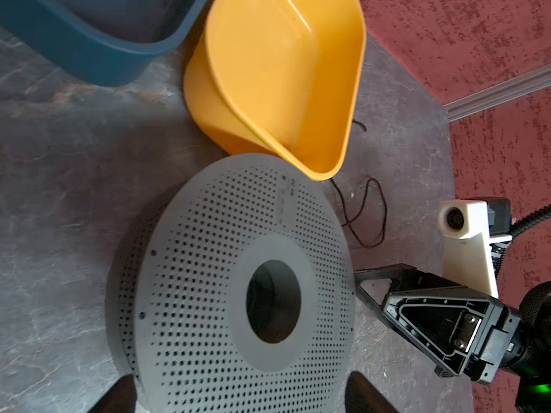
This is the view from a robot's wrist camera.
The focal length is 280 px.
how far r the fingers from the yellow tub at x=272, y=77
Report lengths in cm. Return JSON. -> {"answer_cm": 30.7}
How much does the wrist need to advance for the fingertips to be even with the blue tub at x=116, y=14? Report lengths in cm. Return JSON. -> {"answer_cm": 19.5}
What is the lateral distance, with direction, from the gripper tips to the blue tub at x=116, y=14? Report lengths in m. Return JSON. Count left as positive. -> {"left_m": 0.090}
